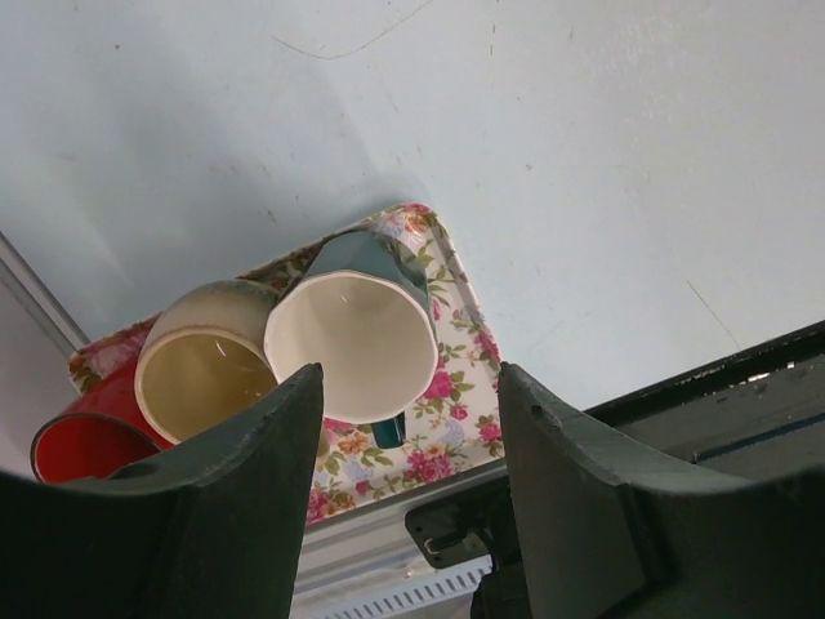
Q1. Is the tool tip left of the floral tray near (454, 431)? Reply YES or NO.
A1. YES

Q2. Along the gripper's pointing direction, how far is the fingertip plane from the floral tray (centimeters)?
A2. 10.0

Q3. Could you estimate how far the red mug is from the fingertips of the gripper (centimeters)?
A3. 30.3

